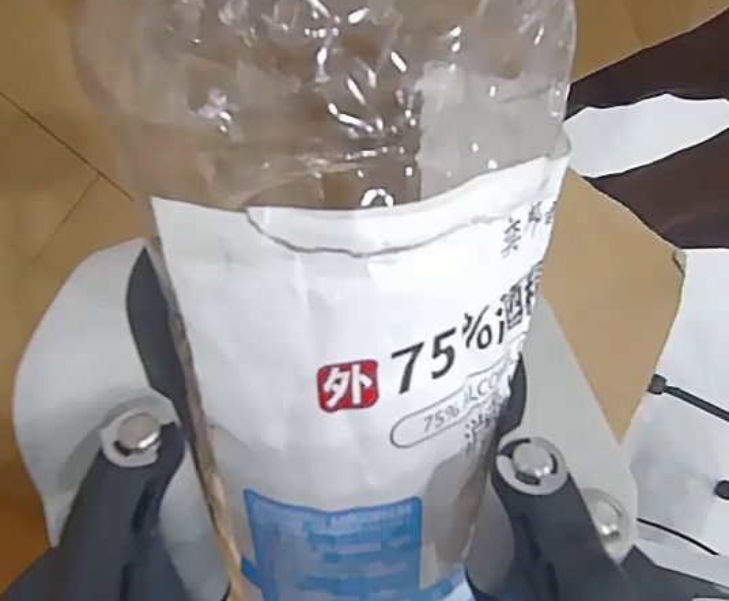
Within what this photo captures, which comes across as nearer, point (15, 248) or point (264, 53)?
point (264, 53)

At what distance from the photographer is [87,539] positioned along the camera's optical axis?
0.248 ft

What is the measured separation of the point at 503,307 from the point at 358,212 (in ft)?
0.088

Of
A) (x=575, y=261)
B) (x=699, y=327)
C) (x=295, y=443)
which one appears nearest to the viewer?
(x=295, y=443)

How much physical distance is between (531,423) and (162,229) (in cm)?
6.1

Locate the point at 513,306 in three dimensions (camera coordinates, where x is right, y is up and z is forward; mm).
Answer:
(20, -1, 88)

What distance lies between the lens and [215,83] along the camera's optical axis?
6.6 cm

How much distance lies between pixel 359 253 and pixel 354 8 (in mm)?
25

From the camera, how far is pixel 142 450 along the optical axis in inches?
3.45

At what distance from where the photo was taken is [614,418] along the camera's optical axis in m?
0.315

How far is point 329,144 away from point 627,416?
0.292 meters

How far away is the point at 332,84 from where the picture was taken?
6.5 centimetres

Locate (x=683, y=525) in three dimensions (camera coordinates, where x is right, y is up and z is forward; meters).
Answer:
(0.982, -0.692, 1.989)

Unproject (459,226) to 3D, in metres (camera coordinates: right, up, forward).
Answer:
(0.011, 0.008, 0.073)

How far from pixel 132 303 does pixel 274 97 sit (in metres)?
0.057

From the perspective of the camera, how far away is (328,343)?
77 millimetres

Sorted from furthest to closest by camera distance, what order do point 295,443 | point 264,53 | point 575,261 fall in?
point 575,261 > point 295,443 > point 264,53

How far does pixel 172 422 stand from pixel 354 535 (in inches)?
1.25

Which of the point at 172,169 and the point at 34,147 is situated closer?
the point at 172,169

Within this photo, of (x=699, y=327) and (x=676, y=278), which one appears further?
(x=699, y=327)

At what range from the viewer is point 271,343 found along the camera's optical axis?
7.8 centimetres

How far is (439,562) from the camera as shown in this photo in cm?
10.8

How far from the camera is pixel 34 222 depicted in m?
0.343
